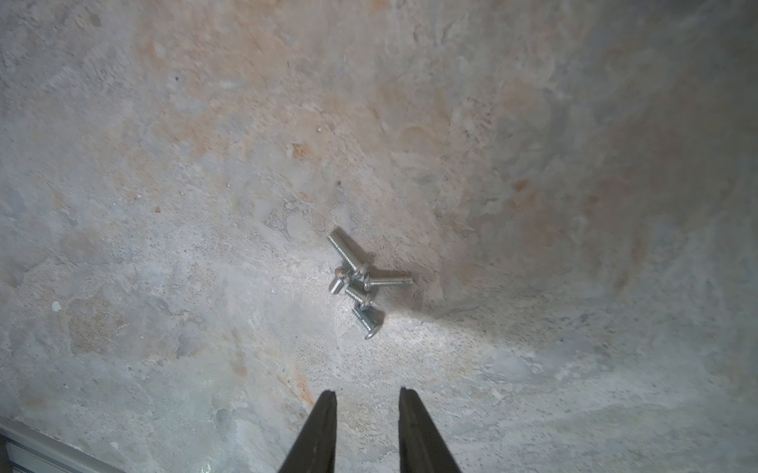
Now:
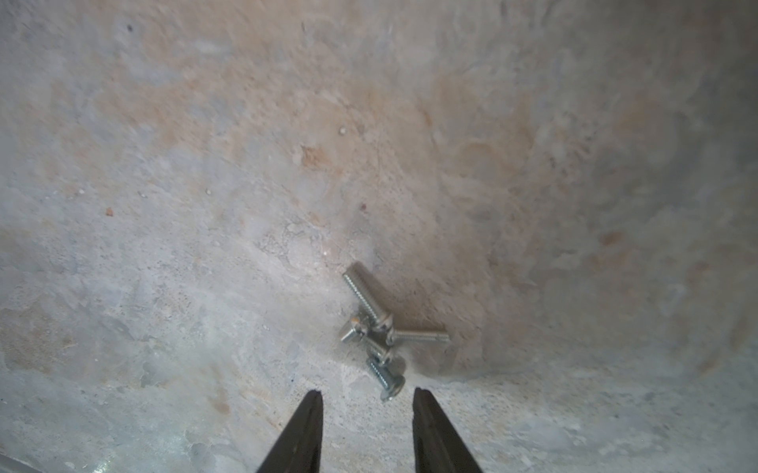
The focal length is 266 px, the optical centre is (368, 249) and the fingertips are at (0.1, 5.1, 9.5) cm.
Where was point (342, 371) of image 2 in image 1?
[335, 323]
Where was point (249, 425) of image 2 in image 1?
[263, 385]
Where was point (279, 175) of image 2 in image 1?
[277, 167]
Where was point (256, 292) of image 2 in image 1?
[265, 261]
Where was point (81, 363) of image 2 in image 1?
[130, 341]
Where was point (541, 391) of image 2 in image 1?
[495, 324]
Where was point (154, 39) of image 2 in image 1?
[192, 83]
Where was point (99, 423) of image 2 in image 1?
[141, 399]
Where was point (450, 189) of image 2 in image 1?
[398, 162]
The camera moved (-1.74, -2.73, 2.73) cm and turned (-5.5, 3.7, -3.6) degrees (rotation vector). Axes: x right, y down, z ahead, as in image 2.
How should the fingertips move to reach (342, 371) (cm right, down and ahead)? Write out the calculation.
Same point in image 1: (335, 323)
Lens distortion: small
Without the rotation = (335, 323) rotated by (5.5, -3.7, 3.6) degrees = (315, 294)
Disparity in y = 294 - 371 = -77 px
Pixels from centre = 294 - 249 = 45 px
Depth = (focal length × move down - pixels from centre × move ahead) / disparity = (266 × (-2.73) - 45 × 2.73) / (-77) = (-726.18 - 122.85) / (-77) = -849.03 / (-77) = 11.0 cm
Right of the camera ≈ -1.0 cm
Down from the camera ≈ 4.7 cm
Offset = (right, down, depth) - fingertips = (-1.0, 4.7, 11.0) - (0.1, 5.1, 9.5) = (-1.1, -0.4, 1.5) cm
Between the fingers? maybe
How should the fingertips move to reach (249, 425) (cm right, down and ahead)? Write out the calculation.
Same point in image 1: (263, 385)
Lens distortion: small
Without the rotation = (263, 385) rotated by (5.5, -3.7, 3.6) degrees = (240, 350)
Disparity in y = 350 - 425 = -75 px
Pixels from centre = 350 - 249 = 101 px
Depth = (focal length × move down - pixels from centre × move ahead) / disparity = (266 × (-2.73) - 101 × 2.73) / (-75) = (-726.18 - 275.73) / (-75) = -1001.91 / (-75) = 13.4 cm
Right of the camera ≈ -5.9 cm
Down from the camera ≈ 8.3 cm
Offset = (right, down, depth) - fingertips = (-5.9, 8.3, 13.4) - (0.1, 5.1, 9.5) = (-6.0, 3.2, 3.9) cm
Between the fingers? no
